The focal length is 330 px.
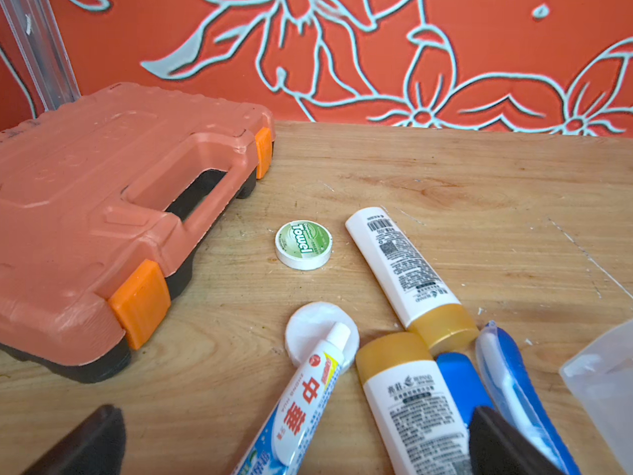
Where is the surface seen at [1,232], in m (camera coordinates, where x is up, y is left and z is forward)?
(0.003, 0.173, 0.175)

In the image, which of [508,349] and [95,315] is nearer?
[95,315]

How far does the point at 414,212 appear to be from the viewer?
0.324 metres

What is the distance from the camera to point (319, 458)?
16.8 centimetres

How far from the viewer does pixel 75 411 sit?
0.167 meters

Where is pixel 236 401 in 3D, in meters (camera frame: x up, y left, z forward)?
(-0.084, 0.044, 0.182)

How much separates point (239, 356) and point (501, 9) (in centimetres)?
48.4

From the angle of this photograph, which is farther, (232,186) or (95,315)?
(232,186)

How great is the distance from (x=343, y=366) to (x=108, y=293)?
0.428 feet

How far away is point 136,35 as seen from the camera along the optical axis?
401 mm

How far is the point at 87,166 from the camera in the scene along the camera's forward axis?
0.750ft

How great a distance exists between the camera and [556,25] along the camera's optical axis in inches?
17.31

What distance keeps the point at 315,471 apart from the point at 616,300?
0.827ft

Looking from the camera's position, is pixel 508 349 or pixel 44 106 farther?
pixel 44 106

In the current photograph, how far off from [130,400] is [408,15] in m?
0.467

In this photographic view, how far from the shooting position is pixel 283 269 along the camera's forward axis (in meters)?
0.256

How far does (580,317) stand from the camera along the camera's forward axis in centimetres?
24.6

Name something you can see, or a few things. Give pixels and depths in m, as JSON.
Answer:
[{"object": "toothpaste", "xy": [285, 436], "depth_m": 0.157}, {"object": "gold-capped tube", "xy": [403, 269], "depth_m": 0.235}, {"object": "blue toothbrush", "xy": [512, 388], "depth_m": 0.187}]
